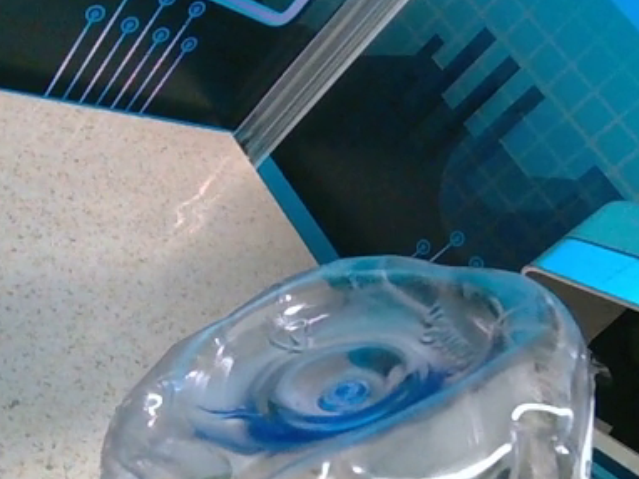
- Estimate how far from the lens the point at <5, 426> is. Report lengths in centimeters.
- About 38.6 centimeters.
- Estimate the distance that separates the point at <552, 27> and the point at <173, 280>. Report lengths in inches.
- Best guess: 17.9 inches.
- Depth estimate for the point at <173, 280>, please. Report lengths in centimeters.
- Roughly 56.8 centimeters.
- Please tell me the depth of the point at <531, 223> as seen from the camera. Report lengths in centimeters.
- It's 68.2 centimeters away.
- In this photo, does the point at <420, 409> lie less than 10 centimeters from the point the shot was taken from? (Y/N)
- Y
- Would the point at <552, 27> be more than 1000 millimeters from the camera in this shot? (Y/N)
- N
